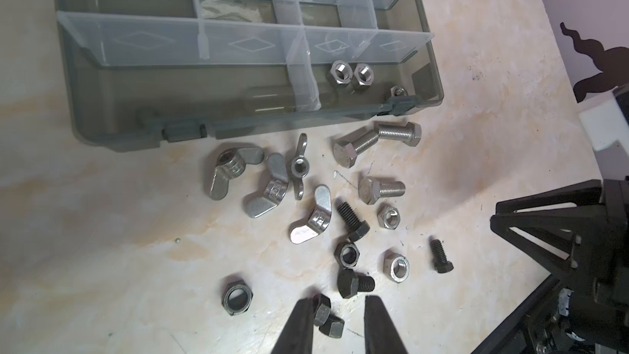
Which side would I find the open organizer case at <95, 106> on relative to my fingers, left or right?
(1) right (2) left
(2)
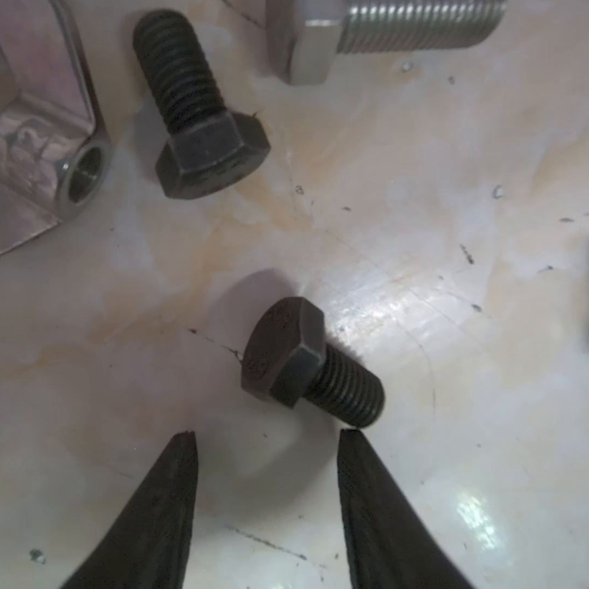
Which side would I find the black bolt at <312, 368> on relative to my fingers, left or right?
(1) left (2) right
(2)
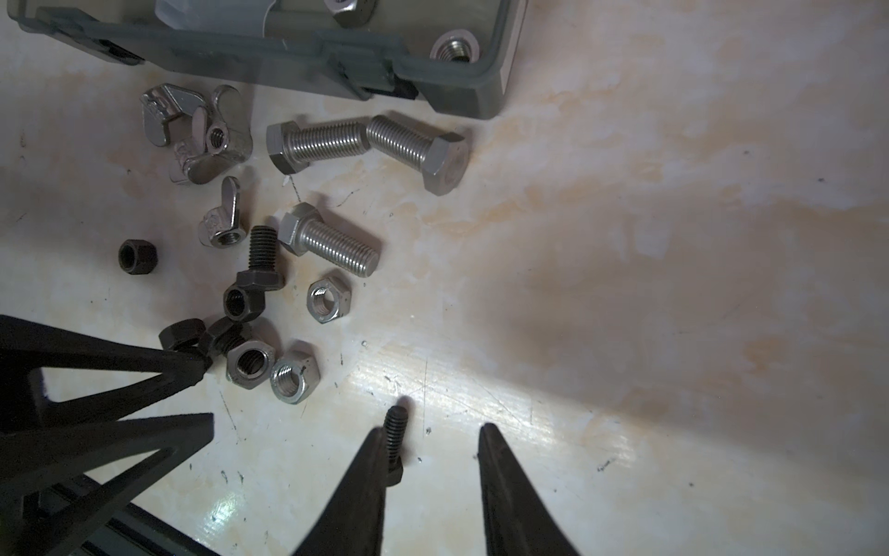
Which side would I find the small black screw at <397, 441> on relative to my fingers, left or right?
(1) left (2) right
(1)
